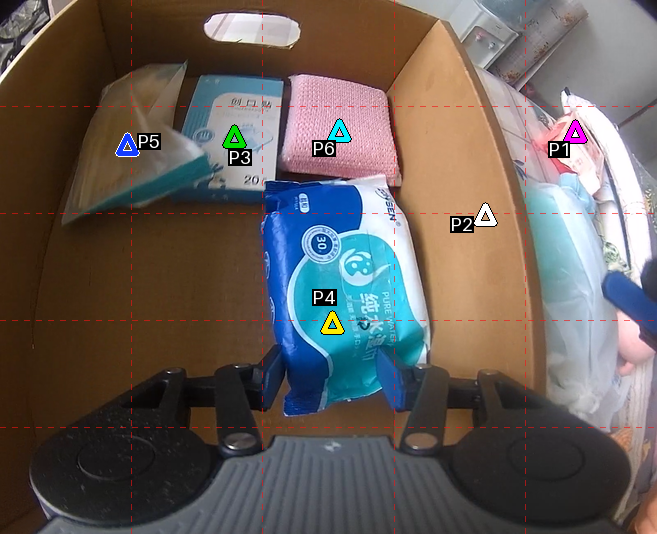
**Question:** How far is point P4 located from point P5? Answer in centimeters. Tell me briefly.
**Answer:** Roughly 16.9 cm.

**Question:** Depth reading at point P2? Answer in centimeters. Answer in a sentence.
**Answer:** Point P2 sits about 13.5 cm away.

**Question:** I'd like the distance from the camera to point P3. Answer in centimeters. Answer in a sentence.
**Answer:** I'd estimate 18.3 cm.

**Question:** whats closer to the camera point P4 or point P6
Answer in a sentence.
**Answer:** Point P4 is nearer.

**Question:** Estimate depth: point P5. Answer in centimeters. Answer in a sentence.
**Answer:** I'd say 14.9 cm.

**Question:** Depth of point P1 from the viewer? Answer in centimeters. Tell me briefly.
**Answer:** About 32.4 cm from the camera.

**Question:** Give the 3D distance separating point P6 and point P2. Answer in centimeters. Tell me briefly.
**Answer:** Around 11.9 cm.

